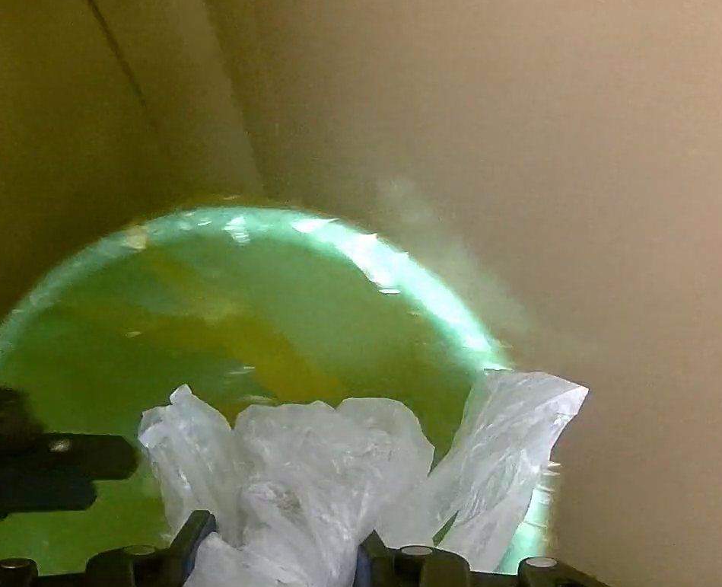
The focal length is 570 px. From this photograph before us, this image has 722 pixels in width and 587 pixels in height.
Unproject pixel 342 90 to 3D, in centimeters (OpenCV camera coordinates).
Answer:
(-0.6, -9.3, 24.8)

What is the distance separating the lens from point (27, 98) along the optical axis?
236mm

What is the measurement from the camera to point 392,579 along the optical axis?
0.299ft

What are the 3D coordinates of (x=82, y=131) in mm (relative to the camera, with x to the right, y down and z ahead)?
(-147, -95, 276)

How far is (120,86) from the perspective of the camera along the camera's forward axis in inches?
10.84

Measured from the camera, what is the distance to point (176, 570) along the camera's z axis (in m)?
0.09

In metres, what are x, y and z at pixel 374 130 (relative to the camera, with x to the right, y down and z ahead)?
(0.008, -0.074, 0.252)

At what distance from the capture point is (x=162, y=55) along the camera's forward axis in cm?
27.1

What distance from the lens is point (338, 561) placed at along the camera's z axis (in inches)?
4.23

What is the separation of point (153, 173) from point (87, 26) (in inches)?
4.51

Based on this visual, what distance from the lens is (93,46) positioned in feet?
0.81

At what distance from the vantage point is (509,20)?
0.18 m

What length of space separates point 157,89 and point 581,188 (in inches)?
8.81

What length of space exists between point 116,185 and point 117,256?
6.3cm

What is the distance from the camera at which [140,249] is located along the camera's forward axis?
28.4cm

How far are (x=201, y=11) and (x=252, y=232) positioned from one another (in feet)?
0.39

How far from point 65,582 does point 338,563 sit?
0.183ft
